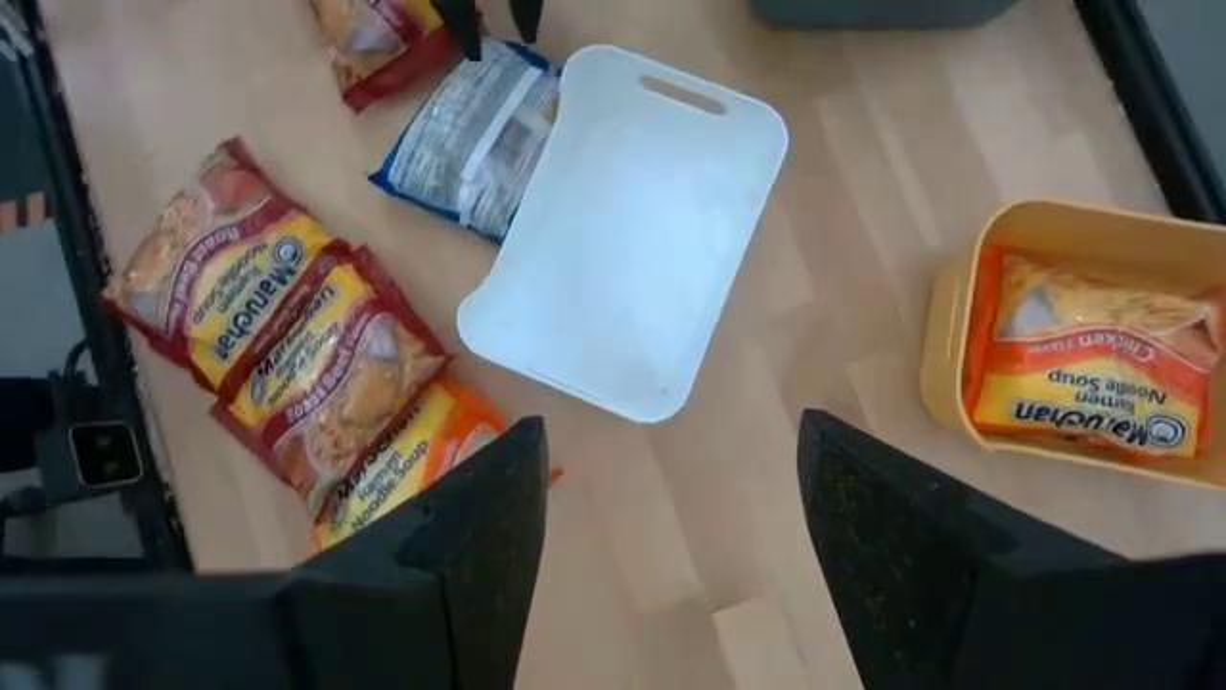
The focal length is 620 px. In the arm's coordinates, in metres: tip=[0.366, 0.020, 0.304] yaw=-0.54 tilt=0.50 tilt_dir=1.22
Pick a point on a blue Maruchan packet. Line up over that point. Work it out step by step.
Blue Maruchan packet: at (456, 169)
Spot straight below the gripper: (679, 433)
Error right in the image ≈ -0.142 m
Error up in the image ≈ 0.171 m
Image right, in the arm's axes = (cos(yaw), sin(yaw)) = (cos(-0.54), sin(-0.54)) = (0.858, -0.514)
Image up, in the arm's axes = (-sin(yaw), cos(yaw)) = (0.514, 0.858)
Move = error right × image right + error up × image up = -0.142 × (0.858, -0.514) + 0.171 × (0.514, 0.858) = (-0.034, 0.220) m
New position = tip + move = (0.366, 0.020) + (-0.034, 0.220) = (0.332, 0.240) m
Distance to move = √((-0.034)² + 0.220²) = 0.223 m
Lined up before moving (within 0.02 m)? 0.223 ≥ 0.02, so no
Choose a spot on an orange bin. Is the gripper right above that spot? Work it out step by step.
Orange bin: at (1156, 252)
Spot straight below the gripper: (679, 433)
Error right in the image ≈ 0.278 m
Error up in the image ≈ 0.105 m
Image right, in the arm's axes = (cos(yaw), sin(yaw)) = (cos(-0.54), sin(-0.54)) = (0.858, -0.514)
Image up, in the arm's axes = (-sin(yaw), cos(yaw)) = (0.514, 0.858)
Move = error right × image right + error up × image up = 0.278 × (0.858, -0.514) + 0.105 × (0.514, 0.858) = (0.292, -0.053) m
New position = tip + move = (0.366, 0.020) + (0.292, -0.053) = (0.658, -0.033) m
Distance to move = √(0.292² + (-0.053)²) = 0.297 m
Lined up (within 0.02 m)? 0.297 ≥ 0.02, so no
